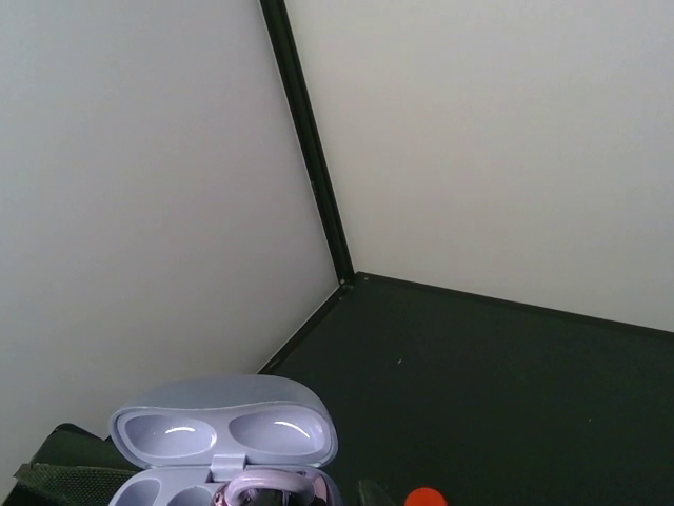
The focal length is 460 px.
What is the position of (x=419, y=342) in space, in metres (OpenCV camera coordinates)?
(0.137, 0.149, 0.776)

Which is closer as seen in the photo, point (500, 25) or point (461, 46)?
point (500, 25)

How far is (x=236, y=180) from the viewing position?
30.35 inches

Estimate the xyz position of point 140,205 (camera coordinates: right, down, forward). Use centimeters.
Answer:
(-28.1, -6.9, 63.4)

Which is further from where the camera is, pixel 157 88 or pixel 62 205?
pixel 157 88

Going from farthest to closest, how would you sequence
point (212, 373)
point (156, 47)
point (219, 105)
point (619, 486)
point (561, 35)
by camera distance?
1. point (212, 373)
2. point (219, 105)
3. point (156, 47)
4. point (561, 35)
5. point (619, 486)

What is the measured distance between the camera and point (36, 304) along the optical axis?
0.54 meters

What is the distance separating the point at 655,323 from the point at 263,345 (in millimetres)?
647

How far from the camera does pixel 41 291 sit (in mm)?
541

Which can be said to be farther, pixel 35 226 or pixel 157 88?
pixel 157 88

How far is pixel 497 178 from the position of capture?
0.72 meters

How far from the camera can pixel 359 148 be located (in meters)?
0.84

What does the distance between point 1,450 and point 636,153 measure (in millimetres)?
873

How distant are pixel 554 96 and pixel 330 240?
0.52 meters

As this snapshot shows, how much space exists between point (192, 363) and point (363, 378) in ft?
0.93

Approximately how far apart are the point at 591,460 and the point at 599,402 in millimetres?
90

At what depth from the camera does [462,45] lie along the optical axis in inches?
25.13

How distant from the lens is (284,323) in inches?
36.16

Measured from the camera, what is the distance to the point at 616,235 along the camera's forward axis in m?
0.67

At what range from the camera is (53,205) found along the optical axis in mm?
541

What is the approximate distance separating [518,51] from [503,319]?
16.22 inches

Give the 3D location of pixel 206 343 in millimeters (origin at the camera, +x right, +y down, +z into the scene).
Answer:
(-222, 153, 763)

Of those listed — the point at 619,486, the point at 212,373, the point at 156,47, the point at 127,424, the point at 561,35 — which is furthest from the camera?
the point at 212,373
